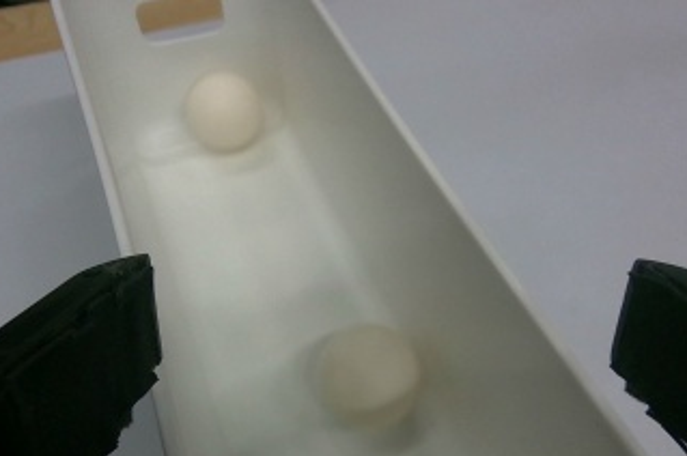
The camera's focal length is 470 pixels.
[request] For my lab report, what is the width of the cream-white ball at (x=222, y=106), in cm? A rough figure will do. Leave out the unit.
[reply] 4
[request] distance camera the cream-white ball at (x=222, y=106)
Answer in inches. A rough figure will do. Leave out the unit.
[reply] 10
